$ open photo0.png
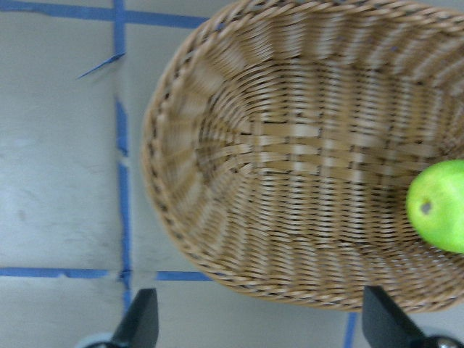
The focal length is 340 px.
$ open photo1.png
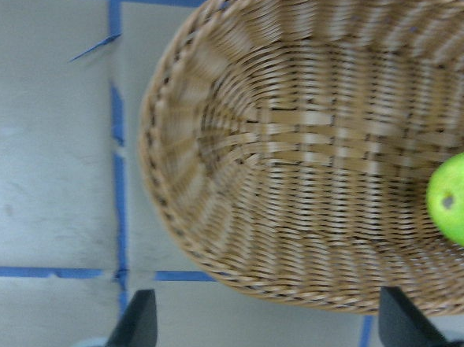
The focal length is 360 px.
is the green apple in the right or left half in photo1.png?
right
